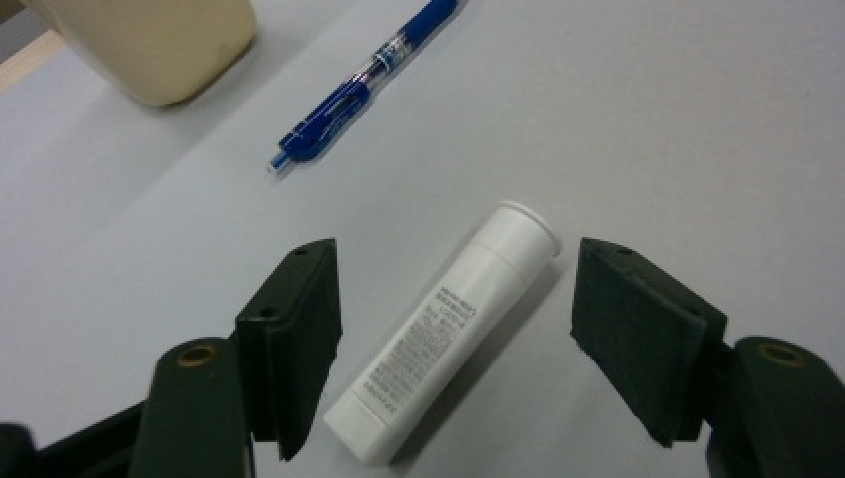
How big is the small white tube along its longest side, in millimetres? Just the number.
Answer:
88
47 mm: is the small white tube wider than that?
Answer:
no
